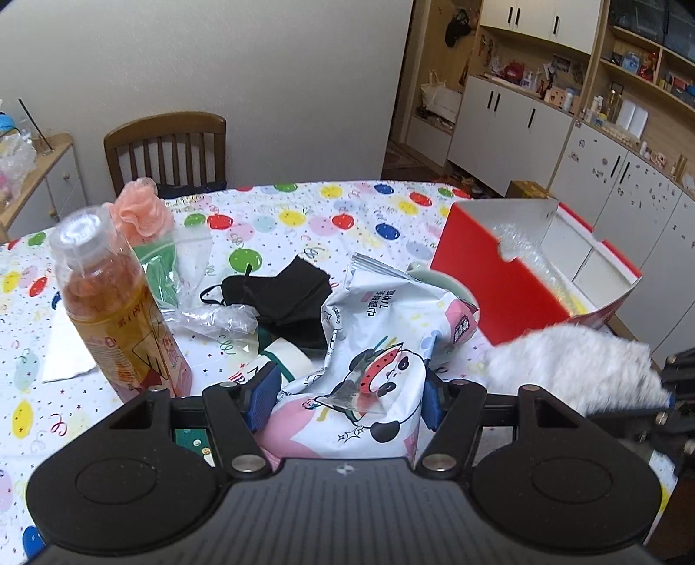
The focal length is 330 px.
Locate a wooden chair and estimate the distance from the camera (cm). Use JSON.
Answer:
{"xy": [165, 148], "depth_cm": 94.2}

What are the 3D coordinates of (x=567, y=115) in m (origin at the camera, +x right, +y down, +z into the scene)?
(1.385, -1.073, 1.441)

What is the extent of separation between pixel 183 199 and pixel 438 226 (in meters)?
0.447

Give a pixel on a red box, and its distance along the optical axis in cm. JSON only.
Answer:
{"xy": [513, 278], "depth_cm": 31.3}

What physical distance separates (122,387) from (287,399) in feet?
0.539

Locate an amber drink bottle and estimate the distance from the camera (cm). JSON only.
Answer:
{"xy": [117, 304], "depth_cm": 16.2}

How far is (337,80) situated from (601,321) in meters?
1.167

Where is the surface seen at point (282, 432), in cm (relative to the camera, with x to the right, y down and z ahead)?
(-2.2, 5.2, 10.8)

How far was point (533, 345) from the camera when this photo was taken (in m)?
0.167

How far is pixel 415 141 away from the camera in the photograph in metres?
2.851

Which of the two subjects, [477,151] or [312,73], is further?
[477,151]

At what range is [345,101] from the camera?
113.6 cm

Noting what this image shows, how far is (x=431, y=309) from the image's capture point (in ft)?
0.490

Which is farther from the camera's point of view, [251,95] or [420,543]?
[251,95]

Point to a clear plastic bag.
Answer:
(196, 278)

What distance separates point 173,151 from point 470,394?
3.912 ft

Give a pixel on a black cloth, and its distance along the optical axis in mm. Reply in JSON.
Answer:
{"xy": [287, 296], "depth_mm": 311}

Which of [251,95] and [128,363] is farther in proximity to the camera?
[251,95]

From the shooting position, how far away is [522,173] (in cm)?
190.8

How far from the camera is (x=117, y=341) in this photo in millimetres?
168

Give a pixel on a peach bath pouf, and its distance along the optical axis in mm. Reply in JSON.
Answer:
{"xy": [141, 213], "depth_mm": 362}

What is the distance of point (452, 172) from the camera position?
2.581m

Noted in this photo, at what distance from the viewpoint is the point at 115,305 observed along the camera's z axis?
6.33 inches
